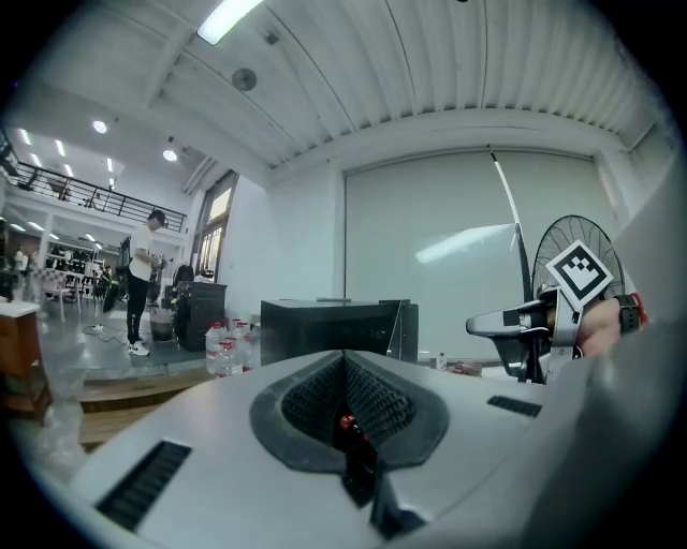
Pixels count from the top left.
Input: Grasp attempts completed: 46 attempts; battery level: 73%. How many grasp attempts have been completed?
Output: 46 attempts.
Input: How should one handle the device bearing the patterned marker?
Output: Hold it by its grip, keeping the marker uncovered.
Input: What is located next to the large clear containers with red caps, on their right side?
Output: A large dark box-shaped object is next to the clear containers.
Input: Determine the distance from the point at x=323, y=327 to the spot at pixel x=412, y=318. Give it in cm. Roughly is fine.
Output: 32 cm.
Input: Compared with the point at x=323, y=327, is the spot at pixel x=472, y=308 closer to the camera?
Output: No.
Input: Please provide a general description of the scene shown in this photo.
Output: The photo is a wide-angle view of a bright indoor space with a white ribbed ceiling and a balcony railing at the upper left. A person in a light top, dark trousers and a cap stands on the left, while a gripper's dark, textured fingers occupy the foreground. On the right, a hand is near a device bearing a black-and-white square marker.
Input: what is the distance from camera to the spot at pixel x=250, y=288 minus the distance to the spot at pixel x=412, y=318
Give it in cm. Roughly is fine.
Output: 180 cm.
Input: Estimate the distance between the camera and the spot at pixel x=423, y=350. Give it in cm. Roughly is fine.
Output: 138 cm.
